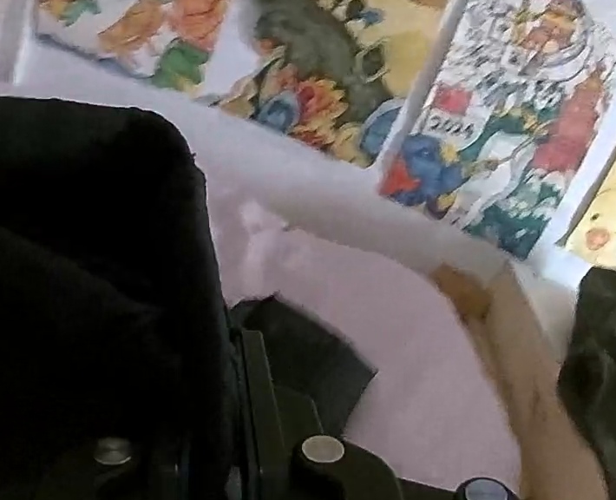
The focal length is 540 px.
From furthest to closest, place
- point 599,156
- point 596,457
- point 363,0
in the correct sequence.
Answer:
1. point 599,156
2. point 363,0
3. point 596,457

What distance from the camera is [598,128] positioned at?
0.684 metres

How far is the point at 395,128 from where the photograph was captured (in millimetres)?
695

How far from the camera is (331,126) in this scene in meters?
0.697

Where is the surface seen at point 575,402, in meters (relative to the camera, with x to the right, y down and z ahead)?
(0.269, 0.152, 0.467)

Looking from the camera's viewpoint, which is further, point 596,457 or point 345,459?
point 596,457

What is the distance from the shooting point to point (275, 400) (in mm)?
94

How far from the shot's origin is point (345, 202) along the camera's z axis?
2.444 ft

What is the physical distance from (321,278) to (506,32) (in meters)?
0.402

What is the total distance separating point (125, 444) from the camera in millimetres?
79

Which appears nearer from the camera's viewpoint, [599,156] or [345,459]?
[345,459]

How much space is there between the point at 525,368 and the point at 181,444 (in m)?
0.586

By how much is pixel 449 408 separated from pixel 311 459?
0.426 meters

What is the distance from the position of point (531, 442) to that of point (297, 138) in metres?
0.478

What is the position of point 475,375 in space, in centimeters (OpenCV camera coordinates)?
(17.3, 12.8, 51.7)

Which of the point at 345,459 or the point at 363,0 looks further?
the point at 363,0

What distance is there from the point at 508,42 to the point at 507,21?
28mm

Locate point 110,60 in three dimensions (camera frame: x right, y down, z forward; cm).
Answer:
(-26.0, -25.4, 64.7)

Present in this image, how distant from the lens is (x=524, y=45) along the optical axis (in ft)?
2.088

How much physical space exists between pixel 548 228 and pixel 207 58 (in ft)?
1.813

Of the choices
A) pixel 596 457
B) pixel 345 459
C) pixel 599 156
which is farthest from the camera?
pixel 599 156

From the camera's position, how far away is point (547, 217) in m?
0.749

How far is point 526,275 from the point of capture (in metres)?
0.716
